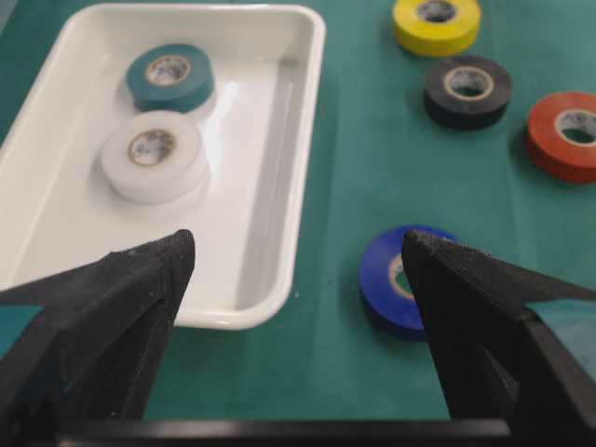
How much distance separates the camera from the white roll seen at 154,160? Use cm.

About 45.0 centimeters.

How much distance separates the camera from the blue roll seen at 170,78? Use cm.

About 50.3 centimeters.

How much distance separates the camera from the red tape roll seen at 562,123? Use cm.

About 44.7 centimeters.

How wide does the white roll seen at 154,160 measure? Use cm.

roughly 7.4 centimeters

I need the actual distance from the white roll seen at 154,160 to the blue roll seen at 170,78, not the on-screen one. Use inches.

About 3.6 inches, straight-line.

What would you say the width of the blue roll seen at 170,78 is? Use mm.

That'd be about 73 millimeters.

